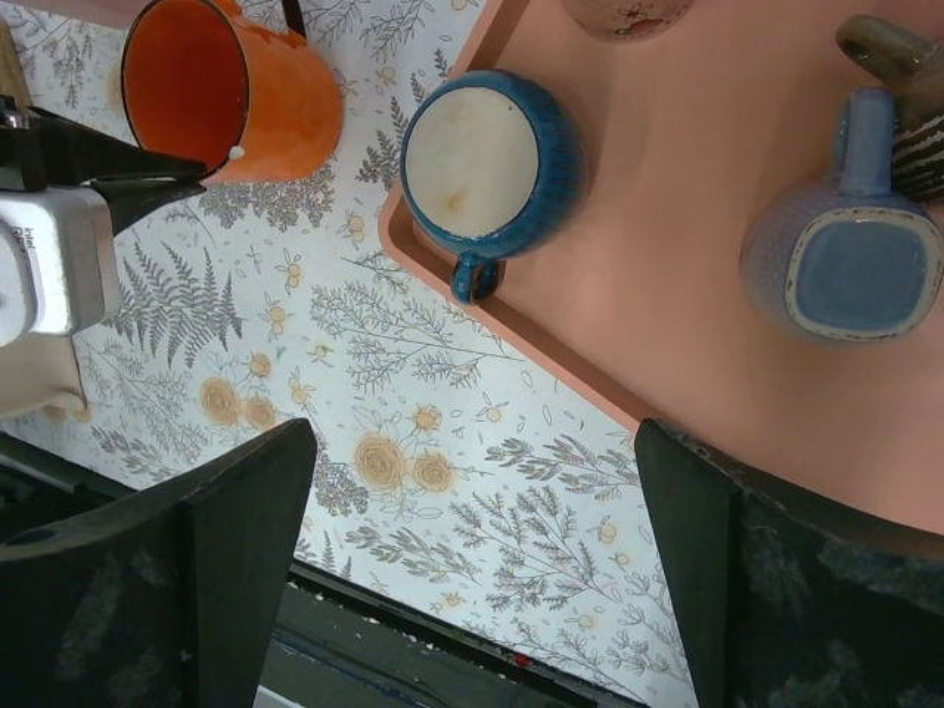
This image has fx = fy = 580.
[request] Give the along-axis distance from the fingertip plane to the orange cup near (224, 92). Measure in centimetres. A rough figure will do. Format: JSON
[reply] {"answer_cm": 27}
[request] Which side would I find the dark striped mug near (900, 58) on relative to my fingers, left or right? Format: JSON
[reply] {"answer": "right"}
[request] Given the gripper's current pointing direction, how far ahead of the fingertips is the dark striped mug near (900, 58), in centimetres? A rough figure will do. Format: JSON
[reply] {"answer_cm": 13}
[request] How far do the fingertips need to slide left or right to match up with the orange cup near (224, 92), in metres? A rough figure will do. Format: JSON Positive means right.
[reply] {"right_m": -0.15}
